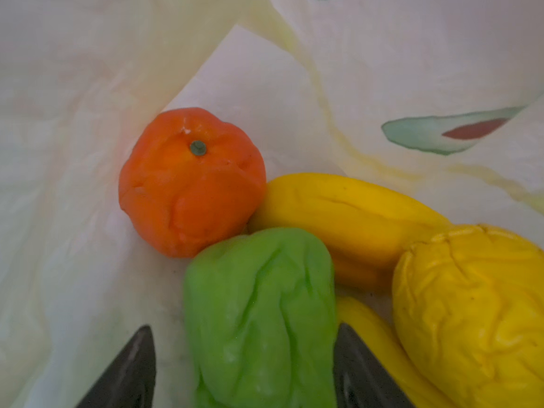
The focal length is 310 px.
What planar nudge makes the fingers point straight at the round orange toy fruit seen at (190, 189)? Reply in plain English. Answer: Aiming the tool tip at the round orange toy fruit seen at (190, 189) without moving forward requires 0.022 m left and 0.015 m up.
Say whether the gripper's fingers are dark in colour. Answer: Yes, they are dark.
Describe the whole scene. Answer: Several soft-looking toy fruits or vegetables in orange, green and yellow lie together on a pale, patterned surface that looks like cloth or plastic. Two dark gripper fingers reach in from the bottom edge, on either side of the green item.
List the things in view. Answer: A round orange toy, a crumpled green toy, a lumpy round yellow toy, long yellow toys, a pale patterned covering and two dark gripper fingers.
